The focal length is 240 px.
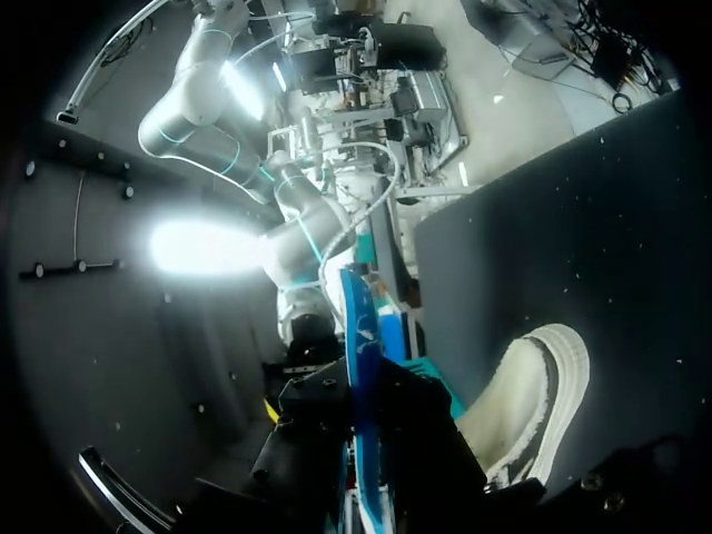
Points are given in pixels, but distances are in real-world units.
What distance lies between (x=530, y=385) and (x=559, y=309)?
0.071 m

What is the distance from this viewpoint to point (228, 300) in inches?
134.50

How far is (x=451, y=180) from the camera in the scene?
6.102 feet

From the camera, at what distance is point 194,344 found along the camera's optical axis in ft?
7.763

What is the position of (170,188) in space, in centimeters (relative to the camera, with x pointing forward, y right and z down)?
(207.5, -242.3, -108.1)

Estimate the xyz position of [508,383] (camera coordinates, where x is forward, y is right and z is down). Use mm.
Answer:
(151, 119, 89)

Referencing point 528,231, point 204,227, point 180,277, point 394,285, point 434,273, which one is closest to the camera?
point 528,231

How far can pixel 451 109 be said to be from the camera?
1375mm

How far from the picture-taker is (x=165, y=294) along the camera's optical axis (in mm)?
2021

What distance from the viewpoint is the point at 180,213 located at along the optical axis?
2301 millimetres

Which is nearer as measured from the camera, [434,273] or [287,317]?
[287,317]

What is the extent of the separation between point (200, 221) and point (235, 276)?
126.0 centimetres

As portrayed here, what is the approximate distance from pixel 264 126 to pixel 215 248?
148.13 inches

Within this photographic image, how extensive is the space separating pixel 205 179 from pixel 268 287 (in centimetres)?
285.1

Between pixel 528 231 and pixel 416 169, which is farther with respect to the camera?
pixel 416 169

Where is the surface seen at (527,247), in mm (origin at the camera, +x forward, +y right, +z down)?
(185, 158, -26)

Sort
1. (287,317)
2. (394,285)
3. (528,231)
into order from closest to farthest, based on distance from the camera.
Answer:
(528,231)
(287,317)
(394,285)

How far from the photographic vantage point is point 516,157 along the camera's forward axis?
0.933 metres

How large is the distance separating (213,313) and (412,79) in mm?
3599

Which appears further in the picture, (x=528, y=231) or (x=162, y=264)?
(x=162, y=264)

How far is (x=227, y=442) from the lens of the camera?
2.357m

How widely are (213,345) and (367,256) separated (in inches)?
97.63

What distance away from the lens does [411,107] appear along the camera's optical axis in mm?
1423
